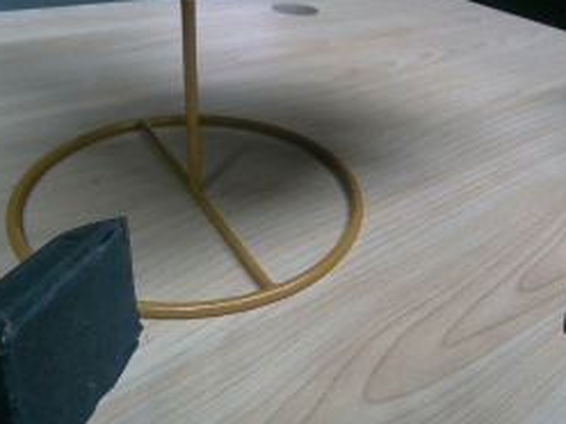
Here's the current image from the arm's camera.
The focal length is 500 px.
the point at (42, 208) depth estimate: 22.8 centimetres
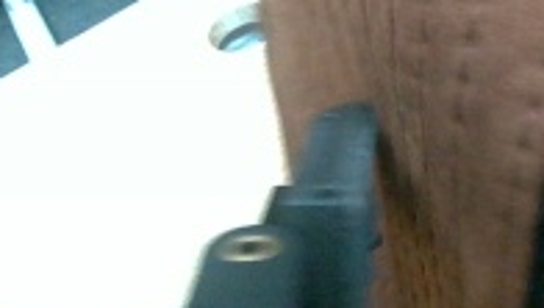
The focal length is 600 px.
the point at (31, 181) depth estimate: 36.8 centimetres
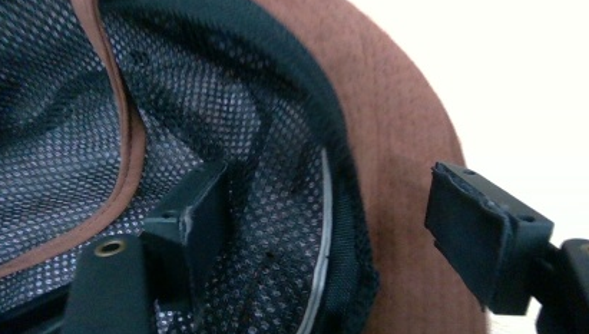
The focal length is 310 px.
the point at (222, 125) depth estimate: 10.5 centimetres
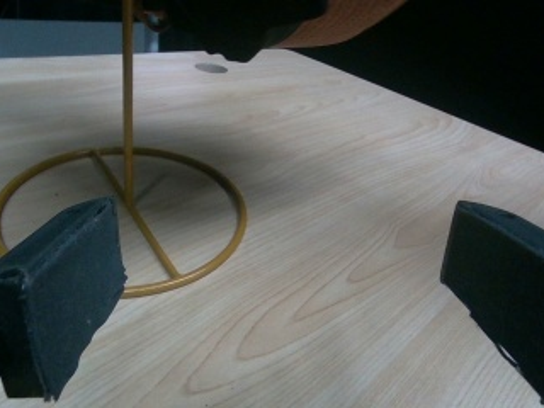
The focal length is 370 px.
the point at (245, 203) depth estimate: 27.9 centimetres
